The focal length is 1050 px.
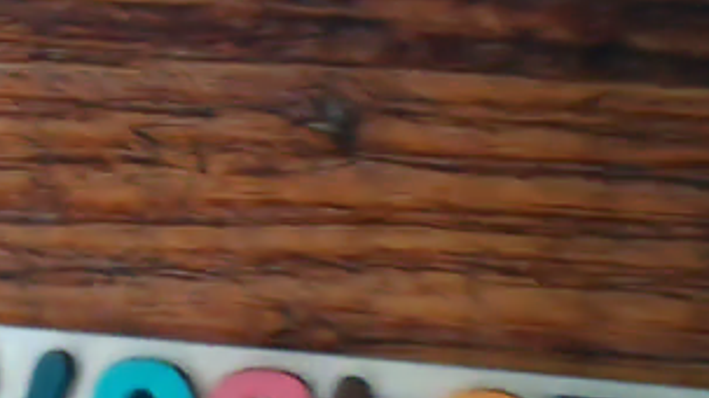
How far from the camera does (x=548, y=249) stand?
0.380 meters

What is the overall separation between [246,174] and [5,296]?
95 millimetres

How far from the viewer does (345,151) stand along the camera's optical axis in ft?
1.224

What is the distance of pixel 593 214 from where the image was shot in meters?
0.382

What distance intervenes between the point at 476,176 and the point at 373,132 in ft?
0.129

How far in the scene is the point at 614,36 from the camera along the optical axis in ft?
1.254

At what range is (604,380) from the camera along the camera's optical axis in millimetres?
380

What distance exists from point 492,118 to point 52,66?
6.08 inches

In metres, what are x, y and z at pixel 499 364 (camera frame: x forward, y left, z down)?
(0.378, -0.051, 0.059)

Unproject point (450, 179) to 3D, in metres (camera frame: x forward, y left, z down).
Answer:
(0.377, -0.033, -0.007)

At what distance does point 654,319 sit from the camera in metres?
0.383

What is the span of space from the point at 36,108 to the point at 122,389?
0.102 meters

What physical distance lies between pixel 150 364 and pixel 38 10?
0.421 feet

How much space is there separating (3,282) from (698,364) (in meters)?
0.247

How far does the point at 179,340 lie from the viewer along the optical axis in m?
0.367

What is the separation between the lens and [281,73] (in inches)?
14.60

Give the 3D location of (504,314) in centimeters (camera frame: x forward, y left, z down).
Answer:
(37.8, -5.3, 4.1)

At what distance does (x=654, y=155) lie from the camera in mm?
383
